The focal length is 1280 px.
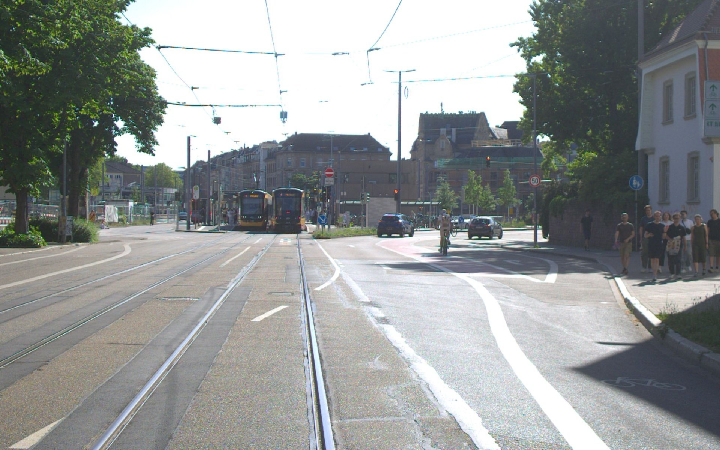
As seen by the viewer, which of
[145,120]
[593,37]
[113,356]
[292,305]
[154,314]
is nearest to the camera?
[113,356]

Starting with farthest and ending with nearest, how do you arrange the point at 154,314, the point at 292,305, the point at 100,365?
the point at 292,305 → the point at 154,314 → the point at 100,365

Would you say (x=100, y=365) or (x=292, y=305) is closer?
(x=100, y=365)

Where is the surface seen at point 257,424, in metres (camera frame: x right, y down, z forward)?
(-0.72, 1.46, 9.23)

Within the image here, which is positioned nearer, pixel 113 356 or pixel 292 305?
pixel 113 356

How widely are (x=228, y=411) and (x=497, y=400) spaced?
2.26 meters

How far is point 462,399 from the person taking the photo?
34.1 feet

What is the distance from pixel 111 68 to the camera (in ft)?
168

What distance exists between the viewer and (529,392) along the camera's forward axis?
36.4 feet

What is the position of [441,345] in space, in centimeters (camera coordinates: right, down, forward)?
(100, 148, 1528)

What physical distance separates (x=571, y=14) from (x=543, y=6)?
2.00 metres

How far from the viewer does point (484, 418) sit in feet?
31.3

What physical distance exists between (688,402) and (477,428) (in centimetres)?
289

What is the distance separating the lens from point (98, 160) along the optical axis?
66.0 meters

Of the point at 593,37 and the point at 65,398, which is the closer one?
the point at 65,398

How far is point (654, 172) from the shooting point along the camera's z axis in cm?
5729

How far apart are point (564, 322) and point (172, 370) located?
30.1 ft

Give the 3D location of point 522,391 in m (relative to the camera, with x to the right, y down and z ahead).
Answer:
(1.45, 1.48, 11.22)

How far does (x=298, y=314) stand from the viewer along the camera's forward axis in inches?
747

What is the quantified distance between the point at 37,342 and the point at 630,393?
691cm

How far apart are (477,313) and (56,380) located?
10386 mm

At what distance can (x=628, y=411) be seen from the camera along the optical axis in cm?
1012

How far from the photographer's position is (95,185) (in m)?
65.4
